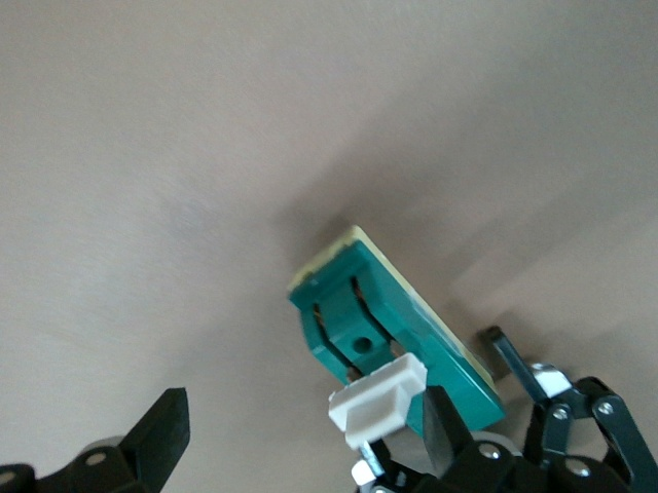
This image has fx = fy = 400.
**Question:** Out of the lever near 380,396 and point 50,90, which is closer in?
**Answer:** the lever near 380,396

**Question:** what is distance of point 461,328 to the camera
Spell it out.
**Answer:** two hundred twelve millimetres

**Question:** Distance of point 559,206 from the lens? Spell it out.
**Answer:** one hundred eighty-five millimetres

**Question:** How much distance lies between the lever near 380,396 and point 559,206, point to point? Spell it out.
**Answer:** one hundred twenty-one millimetres

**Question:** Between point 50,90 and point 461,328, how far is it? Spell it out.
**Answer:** two hundred twenty-eight millimetres

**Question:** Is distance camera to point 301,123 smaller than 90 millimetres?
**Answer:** no

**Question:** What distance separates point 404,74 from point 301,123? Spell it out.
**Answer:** forty-eight millimetres

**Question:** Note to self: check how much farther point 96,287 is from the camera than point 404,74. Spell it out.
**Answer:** forty-six millimetres

